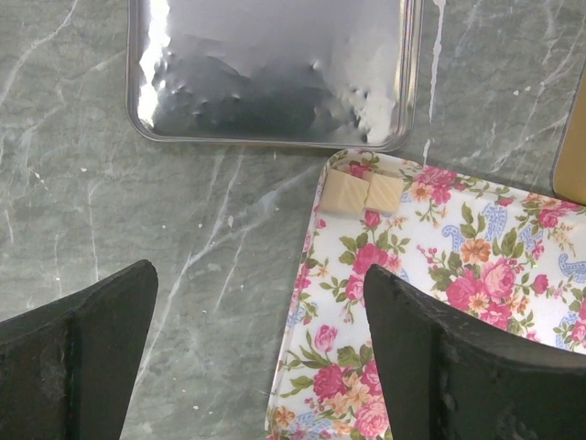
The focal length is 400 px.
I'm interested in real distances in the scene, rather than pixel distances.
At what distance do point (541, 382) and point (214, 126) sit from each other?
0.754ft

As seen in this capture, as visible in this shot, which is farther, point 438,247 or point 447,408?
point 438,247

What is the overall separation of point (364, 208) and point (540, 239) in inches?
5.91

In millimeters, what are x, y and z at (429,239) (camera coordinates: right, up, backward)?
(100, -14, -294)

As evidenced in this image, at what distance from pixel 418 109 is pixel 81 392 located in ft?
0.881

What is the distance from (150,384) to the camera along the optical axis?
0.847ft

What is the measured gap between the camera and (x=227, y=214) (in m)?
0.260

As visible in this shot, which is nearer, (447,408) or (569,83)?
(447,408)

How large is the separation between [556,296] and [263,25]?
0.305 m

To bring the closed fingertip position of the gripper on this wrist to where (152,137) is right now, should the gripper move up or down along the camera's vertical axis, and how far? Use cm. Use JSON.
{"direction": "up", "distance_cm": 7.0}

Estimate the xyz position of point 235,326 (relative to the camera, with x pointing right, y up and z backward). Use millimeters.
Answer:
(-39, -73, -268)

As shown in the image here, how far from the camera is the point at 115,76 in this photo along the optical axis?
9.28 inches

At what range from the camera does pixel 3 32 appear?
0.219 metres

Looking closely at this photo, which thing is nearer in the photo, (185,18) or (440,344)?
(440,344)

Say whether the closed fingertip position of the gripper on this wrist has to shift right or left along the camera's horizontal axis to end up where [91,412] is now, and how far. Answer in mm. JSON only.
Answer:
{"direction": "left", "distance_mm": 37}

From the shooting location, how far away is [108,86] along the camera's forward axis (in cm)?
23.5

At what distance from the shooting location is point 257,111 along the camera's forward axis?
257 millimetres

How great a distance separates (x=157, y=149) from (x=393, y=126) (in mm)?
161

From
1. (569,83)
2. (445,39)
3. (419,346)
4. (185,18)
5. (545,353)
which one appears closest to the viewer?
(545,353)

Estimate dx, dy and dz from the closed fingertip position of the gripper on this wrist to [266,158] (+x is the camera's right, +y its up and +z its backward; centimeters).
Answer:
(-0.4, 5.9, -11.4)

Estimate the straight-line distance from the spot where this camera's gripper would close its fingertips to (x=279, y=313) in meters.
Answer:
0.135

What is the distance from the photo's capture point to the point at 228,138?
25.3 cm

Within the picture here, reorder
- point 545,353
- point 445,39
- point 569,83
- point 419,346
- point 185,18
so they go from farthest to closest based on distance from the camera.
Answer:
1. point 569,83
2. point 445,39
3. point 185,18
4. point 419,346
5. point 545,353

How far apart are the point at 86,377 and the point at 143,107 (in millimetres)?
187

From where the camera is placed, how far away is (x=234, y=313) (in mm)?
267

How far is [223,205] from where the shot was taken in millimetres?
259

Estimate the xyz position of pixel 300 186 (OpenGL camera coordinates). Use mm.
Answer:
(5, 23, -270)
